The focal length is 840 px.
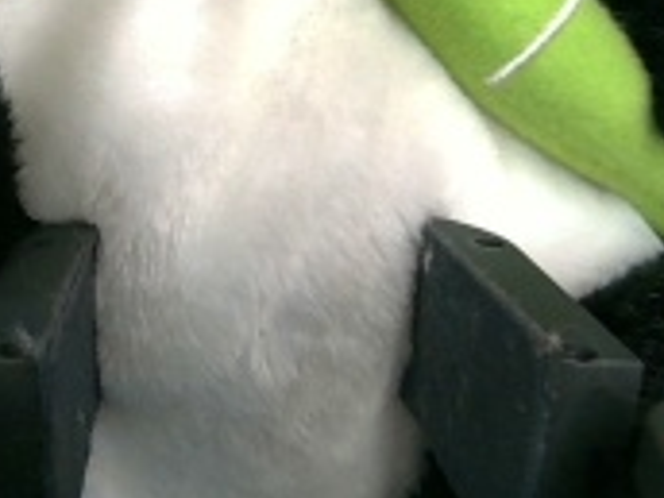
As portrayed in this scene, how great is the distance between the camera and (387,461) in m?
0.100

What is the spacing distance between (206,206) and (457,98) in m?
0.033

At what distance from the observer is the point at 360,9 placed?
100 millimetres

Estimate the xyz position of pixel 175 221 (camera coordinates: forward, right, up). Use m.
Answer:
(0.092, -0.017, 0.003)

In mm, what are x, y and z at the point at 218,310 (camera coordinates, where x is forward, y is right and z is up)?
(93, -13, -7)

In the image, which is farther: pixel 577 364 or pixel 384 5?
pixel 384 5

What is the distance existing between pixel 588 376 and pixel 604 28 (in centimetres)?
4.8

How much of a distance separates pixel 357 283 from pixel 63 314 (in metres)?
0.035

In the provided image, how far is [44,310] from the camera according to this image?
7.1cm

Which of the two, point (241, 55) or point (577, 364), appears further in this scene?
point (241, 55)

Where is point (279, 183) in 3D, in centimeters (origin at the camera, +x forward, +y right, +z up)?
(9.4, -0.6, 0.7)

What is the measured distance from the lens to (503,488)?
78mm

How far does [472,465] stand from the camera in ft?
0.274

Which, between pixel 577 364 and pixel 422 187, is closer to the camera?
pixel 577 364

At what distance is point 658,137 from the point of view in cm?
10.3

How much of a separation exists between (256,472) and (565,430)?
0.040 metres

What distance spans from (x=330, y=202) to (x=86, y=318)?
3.0cm

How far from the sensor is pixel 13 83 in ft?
0.291

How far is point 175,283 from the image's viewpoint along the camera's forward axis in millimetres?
92

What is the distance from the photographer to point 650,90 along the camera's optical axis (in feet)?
0.335

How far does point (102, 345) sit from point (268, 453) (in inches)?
0.90
